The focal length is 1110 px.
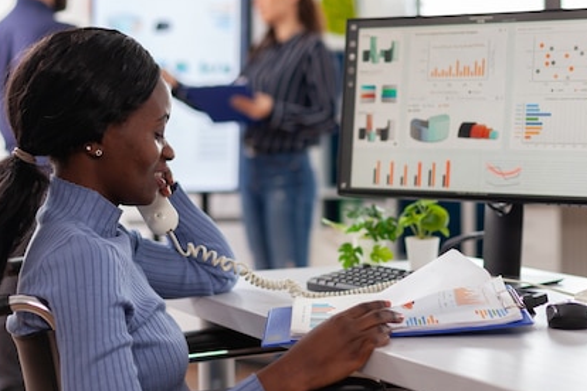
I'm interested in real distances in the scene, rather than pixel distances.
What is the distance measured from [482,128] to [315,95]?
2.04 metres

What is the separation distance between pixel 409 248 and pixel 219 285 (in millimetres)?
414

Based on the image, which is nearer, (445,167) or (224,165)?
(445,167)

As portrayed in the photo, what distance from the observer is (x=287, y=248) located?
4002 mm

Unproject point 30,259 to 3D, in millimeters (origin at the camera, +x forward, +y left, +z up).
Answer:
(1352, 316, -78)

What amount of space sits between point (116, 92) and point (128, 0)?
294cm

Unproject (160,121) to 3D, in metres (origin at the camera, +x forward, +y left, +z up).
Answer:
(1.46, 0.17, 0.10)

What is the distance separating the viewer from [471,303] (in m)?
1.50

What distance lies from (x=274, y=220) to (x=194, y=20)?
0.87 m

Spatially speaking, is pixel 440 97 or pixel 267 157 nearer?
pixel 440 97

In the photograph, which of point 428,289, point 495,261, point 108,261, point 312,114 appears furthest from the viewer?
point 312,114

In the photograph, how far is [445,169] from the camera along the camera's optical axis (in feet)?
6.61

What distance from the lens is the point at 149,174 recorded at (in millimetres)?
1459

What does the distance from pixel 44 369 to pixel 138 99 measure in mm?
356

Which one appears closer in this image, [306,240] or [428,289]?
[428,289]

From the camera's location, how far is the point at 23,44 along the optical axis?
342cm

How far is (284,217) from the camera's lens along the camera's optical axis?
3.97 m

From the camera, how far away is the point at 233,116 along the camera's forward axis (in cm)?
375

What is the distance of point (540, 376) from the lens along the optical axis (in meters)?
1.23

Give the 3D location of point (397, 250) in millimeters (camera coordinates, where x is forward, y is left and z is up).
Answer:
(4760, -447, -234)

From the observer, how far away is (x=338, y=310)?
1.60m

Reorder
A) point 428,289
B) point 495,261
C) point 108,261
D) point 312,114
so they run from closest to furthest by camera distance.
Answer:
point 108,261
point 428,289
point 495,261
point 312,114

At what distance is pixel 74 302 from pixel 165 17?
3.10m
